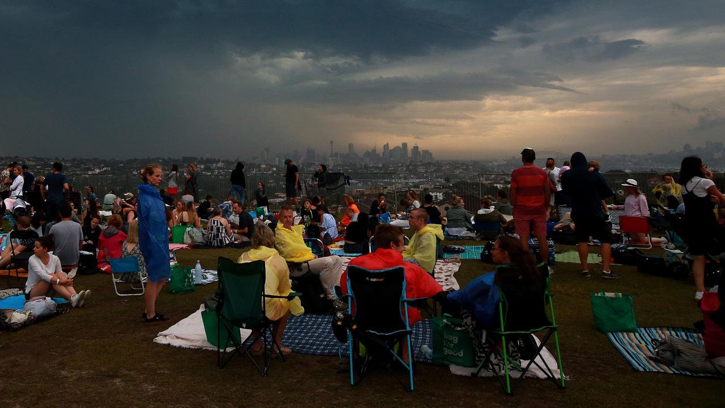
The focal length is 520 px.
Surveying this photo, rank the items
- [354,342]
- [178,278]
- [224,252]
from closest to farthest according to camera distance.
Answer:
[354,342], [178,278], [224,252]

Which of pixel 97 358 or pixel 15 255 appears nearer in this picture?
pixel 97 358

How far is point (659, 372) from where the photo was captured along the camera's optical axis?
15.8 feet

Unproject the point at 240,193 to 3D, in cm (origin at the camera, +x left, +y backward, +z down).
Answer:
(472, -2012, -41)

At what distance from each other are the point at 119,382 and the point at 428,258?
3.62m

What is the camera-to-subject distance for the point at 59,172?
46.3 ft

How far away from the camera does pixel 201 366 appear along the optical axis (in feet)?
16.9

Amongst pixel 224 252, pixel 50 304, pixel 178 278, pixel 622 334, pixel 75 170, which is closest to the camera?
pixel 622 334

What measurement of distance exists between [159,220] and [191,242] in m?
7.32

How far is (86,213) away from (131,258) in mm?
6442

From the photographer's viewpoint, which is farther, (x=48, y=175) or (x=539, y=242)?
(x=48, y=175)

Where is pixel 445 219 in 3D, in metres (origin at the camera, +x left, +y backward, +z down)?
(-1.86, -11.68, 0.34)

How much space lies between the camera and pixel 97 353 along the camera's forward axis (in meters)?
5.54

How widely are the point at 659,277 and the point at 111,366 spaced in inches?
326

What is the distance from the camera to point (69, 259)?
8992mm

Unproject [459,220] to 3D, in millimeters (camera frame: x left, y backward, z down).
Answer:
(-2606, -14047, 436)

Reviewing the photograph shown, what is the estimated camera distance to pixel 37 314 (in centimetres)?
671

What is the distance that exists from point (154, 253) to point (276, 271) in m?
1.98

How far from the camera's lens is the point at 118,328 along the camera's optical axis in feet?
21.3

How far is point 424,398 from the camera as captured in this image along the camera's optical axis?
434 cm

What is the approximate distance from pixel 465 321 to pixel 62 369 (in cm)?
396

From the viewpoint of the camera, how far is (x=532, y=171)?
332 inches

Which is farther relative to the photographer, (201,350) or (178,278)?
(178,278)
